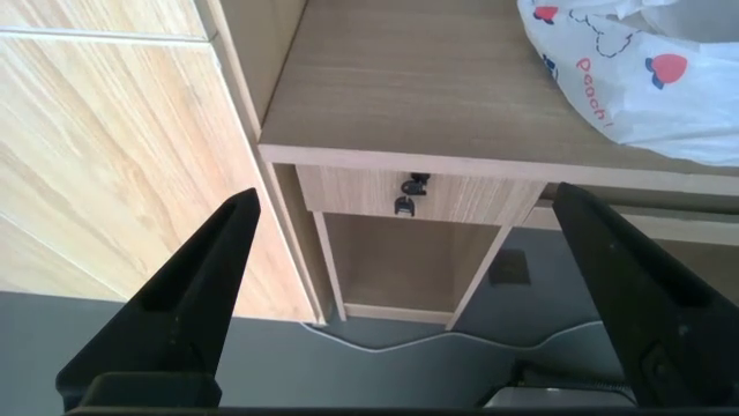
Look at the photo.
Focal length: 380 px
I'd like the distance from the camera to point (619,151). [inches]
Estimated at 15.6 inches.
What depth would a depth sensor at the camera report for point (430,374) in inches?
Estimated at 37.0 inches.
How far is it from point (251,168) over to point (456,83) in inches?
roughly 10.4 inches
